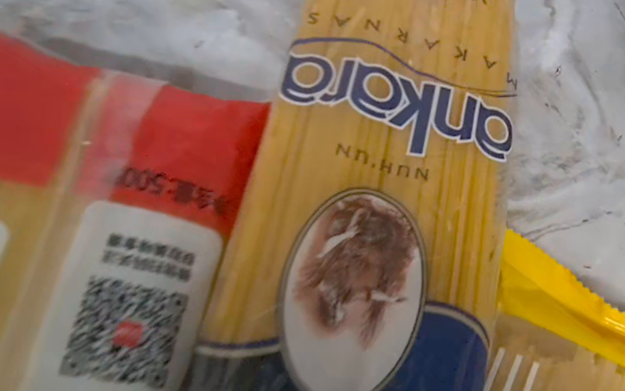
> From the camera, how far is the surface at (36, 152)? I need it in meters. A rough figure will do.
About 0.16 m.
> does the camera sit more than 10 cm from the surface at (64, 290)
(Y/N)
Y.
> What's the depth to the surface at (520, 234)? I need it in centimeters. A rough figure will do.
About 19 cm.
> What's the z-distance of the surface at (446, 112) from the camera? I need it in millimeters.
About 163 mm.
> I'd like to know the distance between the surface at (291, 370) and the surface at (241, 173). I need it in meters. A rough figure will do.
About 0.06 m.
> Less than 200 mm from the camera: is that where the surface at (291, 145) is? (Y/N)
Y.
